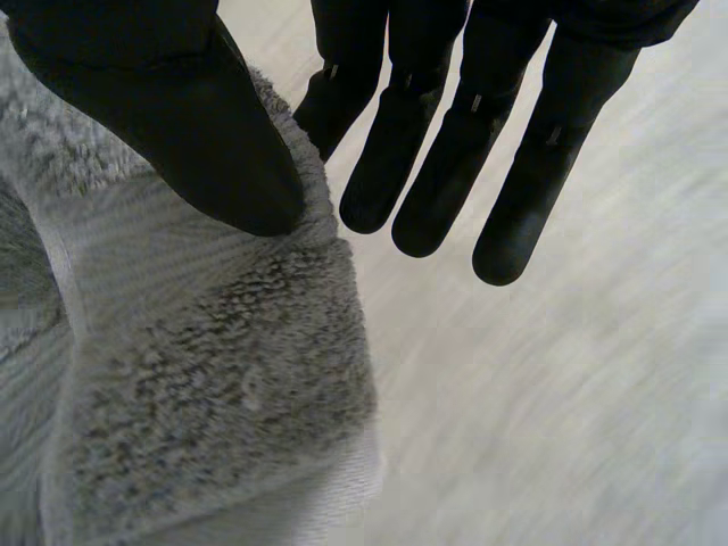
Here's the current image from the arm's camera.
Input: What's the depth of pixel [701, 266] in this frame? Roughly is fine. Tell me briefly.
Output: The distance between the lens and pixel [701, 266] is 699 millimetres.
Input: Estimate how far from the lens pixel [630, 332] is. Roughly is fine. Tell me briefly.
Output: The camera's distance to pixel [630, 332] comes out to 654 millimetres.
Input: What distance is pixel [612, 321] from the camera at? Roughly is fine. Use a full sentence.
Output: Relative to the camera, pixel [612, 321] sits at a depth of 648 millimetres.
